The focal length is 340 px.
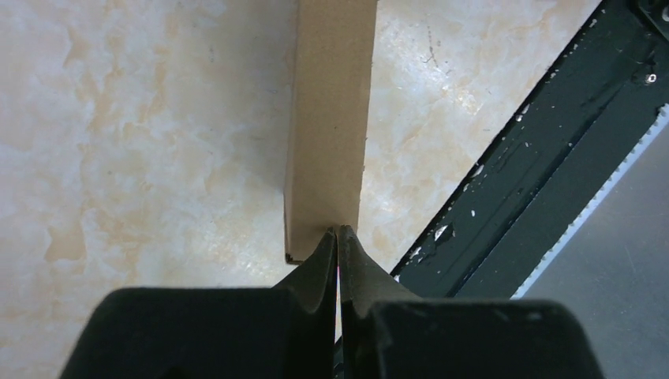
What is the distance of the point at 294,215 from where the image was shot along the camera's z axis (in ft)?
0.503

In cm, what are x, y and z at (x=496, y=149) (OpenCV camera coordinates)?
(14.1, -3.6, 30.5)

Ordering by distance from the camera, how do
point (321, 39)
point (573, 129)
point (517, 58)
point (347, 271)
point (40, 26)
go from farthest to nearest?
point (573, 129)
point (517, 58)
point (40, 26)
point (321, 39)
point (347, 271)

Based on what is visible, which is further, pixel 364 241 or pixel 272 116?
pixel 364 241

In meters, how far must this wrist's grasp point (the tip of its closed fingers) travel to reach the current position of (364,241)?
0.162

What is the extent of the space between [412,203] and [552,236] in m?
0.149

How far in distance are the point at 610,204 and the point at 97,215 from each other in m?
0.464

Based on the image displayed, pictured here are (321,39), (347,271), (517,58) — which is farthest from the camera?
(517,58)

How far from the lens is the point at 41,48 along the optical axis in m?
0.234

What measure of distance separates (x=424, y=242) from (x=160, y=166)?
0.235m

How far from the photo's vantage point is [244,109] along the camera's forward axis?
265 millimetres

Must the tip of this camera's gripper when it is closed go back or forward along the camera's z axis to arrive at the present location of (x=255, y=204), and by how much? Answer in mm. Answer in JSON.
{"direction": "forward", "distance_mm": 135}

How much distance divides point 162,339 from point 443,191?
0.980 feet

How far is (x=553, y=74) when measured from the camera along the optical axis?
0.296 meters

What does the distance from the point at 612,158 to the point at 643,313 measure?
19.1 cm

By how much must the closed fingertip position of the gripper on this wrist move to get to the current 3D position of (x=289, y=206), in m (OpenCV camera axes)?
(-0.024, -0.011, 0.011)

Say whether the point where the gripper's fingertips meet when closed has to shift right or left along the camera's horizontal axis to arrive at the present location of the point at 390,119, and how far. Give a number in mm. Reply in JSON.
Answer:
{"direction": "right", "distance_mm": 42}

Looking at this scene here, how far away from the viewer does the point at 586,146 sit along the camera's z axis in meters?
0.313

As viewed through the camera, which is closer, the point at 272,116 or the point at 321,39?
the point at 321,39

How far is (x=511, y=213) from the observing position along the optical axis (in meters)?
0.321

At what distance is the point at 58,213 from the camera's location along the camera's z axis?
261 mm

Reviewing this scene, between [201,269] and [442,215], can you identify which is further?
[442,215]

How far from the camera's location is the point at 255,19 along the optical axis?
0.822 ft

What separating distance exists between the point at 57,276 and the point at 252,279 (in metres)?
0.155

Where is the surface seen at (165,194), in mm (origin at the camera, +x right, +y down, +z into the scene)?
(-139, 4, 271)

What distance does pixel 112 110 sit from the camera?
0.820ft

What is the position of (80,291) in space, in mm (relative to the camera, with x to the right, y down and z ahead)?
(-214, 84, 278)
